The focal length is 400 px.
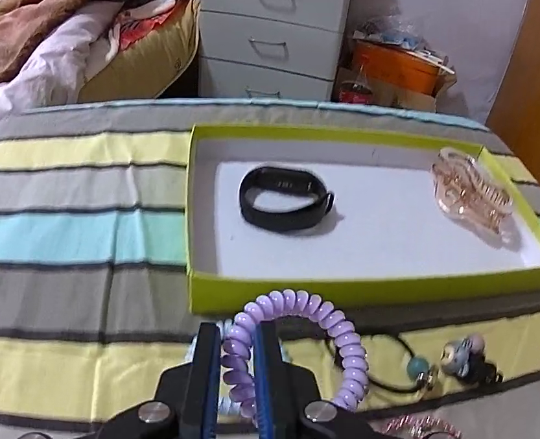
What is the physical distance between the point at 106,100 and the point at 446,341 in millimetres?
759

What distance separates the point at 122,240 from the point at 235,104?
0.202 meters

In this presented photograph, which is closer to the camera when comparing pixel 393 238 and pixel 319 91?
pixel 393 238

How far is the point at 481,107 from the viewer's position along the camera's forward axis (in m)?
1.356

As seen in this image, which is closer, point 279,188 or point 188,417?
point 188,417

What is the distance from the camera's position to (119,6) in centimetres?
82.6

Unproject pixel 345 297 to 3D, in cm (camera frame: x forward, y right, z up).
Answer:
(22.1, 4.3, -4.4)

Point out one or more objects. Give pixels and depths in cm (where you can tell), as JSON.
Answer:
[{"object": "purple coil band", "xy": [308, 310]}, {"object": "green tray", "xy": [371, 288], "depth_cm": 21.6}, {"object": "black wristband", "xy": [284, 205], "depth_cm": 28.7}, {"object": "striped cloth", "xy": [34, 239], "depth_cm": 23.5}]

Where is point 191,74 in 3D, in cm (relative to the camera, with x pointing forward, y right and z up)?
(108.6, -22.1, 42.2)

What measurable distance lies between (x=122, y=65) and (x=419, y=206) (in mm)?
708

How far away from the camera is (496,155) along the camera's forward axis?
1.329ft

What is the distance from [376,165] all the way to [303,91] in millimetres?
771

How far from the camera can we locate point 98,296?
214 millimetres

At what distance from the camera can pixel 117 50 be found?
2.502 ft

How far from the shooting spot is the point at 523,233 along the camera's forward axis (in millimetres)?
291

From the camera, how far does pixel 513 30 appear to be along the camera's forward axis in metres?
1.129

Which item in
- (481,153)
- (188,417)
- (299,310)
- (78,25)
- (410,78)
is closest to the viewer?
(188,417)

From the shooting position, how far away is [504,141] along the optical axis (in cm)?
114.6
